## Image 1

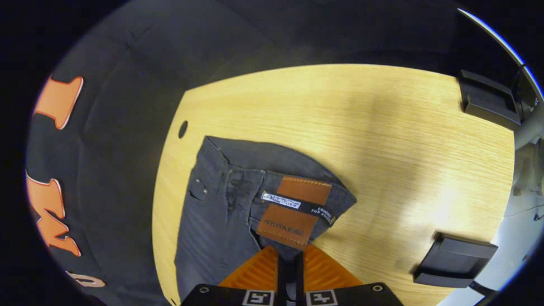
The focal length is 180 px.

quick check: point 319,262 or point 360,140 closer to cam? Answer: point 319,262
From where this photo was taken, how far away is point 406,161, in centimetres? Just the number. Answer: 14.0
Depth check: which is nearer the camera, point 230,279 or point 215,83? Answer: point 230,279
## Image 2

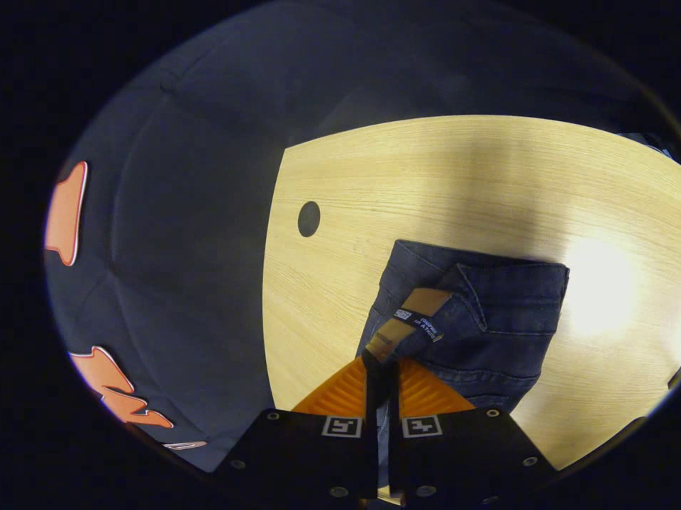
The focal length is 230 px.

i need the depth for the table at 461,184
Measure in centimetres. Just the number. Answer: 17.5
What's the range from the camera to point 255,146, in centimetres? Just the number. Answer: 34.7
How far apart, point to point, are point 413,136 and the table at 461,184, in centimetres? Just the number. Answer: 8.9
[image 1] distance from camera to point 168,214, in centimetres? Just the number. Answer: 41.2
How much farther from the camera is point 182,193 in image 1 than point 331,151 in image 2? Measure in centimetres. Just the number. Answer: 6.9
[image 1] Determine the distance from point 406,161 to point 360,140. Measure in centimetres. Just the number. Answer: 5.6
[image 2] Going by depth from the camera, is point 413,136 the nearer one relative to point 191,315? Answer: yes
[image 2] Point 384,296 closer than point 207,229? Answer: yes
